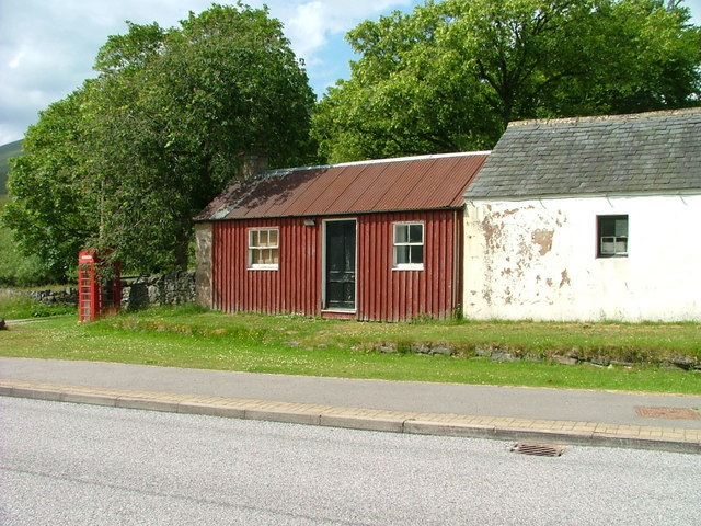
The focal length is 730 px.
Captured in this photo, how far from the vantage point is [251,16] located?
34281mm

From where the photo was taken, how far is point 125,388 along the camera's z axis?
11250mm

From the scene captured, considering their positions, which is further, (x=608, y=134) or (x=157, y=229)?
(x=157, y=229)

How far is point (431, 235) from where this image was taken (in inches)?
757

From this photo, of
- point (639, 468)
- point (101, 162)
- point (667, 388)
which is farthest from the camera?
point (101, 162)

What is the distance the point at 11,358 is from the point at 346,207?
377 inches

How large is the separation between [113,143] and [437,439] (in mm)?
19455

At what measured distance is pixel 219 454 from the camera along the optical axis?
757 cm

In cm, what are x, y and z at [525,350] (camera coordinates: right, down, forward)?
(334, 167, 1397)

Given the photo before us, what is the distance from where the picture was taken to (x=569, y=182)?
17844 millimetres

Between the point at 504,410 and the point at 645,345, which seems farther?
the point at 645,345

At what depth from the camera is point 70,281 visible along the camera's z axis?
4109cm

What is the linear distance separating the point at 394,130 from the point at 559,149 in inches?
564

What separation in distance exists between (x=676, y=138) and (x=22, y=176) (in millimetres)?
32822

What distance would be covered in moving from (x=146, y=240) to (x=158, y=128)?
12.7 ft

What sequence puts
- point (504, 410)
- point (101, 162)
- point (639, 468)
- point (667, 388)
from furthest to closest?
point (101, 162), point (667, 388), point (504, 410), point (639, 468)

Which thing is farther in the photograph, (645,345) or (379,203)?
(379,203)

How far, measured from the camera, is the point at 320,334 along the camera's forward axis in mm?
17141

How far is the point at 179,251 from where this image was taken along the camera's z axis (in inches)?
1088

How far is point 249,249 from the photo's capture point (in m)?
22.8

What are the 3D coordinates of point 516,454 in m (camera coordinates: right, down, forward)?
(1.70, 1.96, 7.47)

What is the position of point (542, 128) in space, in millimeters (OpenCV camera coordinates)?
(5295, -3696, 20109)

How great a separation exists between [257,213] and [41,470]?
16066mm
